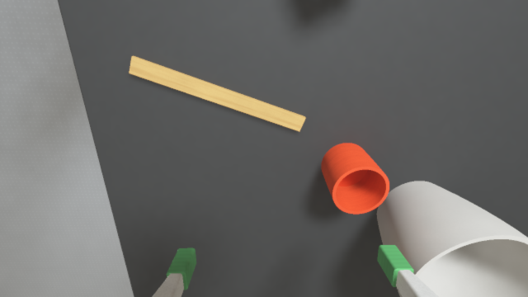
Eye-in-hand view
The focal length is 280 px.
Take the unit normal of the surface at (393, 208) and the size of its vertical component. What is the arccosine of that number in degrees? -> 77
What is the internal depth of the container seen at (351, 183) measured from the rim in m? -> 0.032
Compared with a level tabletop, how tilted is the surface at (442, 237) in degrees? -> 86
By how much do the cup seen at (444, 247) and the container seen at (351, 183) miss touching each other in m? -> 0.023
